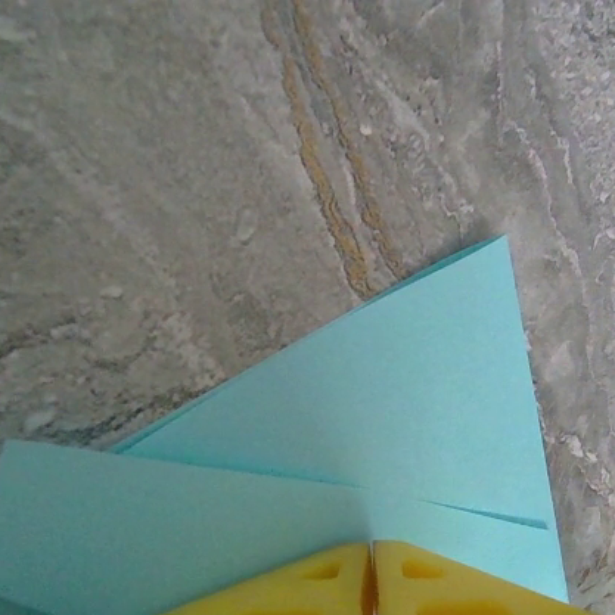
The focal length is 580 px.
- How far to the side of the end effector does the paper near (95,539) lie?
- For the paper near (95,539): 3.0 cm to the left.
